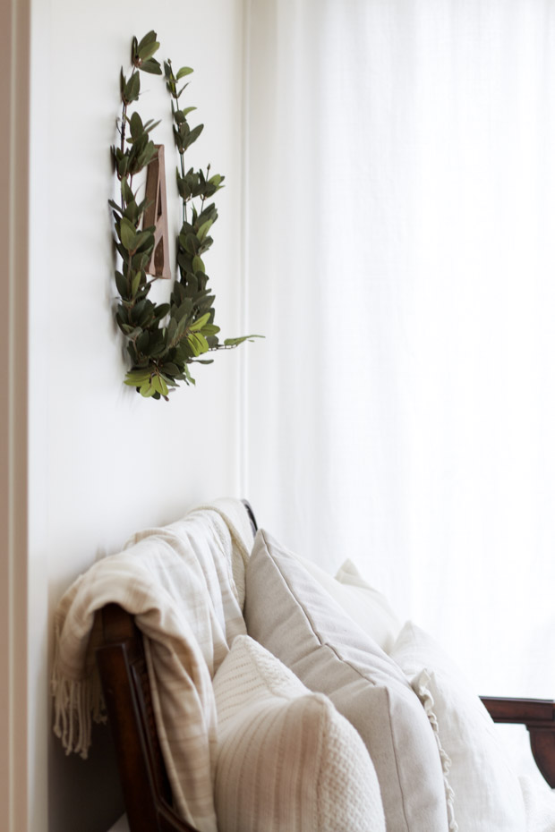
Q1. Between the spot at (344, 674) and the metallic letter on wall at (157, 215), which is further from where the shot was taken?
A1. I think the metallic letter on wall at (157, 215).

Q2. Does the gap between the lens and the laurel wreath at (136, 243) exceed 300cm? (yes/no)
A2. no

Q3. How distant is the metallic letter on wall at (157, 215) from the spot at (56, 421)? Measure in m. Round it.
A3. It's about 0.49m.

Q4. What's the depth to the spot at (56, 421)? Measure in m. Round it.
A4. It's about 1.40m away.

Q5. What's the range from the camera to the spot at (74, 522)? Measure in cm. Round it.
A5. 146cm, roughly.

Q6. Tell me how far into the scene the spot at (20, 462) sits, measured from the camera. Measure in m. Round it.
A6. Somewhere near 1.31m.

